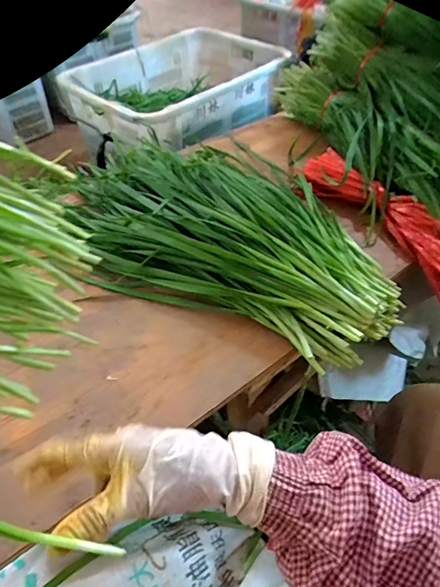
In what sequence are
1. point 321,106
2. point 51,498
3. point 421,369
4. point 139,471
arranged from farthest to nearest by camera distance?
point 421,369 > point 321,106 > point 51,498 > point 139,471

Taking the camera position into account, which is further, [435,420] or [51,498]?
[435,420]

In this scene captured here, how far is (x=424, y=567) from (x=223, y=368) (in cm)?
24.8

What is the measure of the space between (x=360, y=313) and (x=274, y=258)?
0.112 meters

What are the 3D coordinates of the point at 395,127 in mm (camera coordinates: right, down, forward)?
(249, -236, 579)

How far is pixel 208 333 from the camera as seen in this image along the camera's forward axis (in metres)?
0.479

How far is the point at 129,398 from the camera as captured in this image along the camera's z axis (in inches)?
16.45

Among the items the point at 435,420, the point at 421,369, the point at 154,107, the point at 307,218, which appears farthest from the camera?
the point at 154,107

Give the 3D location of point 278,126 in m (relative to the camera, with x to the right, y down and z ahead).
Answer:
(0.110, -0.315, 0.767)

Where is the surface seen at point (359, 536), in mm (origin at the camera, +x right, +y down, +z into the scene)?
(91, 159, 265)

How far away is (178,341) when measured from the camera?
472 millimetres

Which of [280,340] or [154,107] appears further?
[154,107]

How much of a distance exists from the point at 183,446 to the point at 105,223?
0.373 m

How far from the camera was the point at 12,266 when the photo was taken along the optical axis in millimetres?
213

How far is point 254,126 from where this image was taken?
0.818 metres

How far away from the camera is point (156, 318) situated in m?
0.492

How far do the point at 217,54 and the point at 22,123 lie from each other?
2.442 feet

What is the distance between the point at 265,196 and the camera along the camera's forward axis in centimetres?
53.0

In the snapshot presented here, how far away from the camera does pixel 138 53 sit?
1268 millimetres

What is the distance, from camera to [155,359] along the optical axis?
45.2 cm

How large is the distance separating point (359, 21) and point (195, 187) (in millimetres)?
363

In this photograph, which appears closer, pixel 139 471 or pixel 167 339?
pixel 139 471

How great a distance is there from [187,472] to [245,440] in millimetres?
46
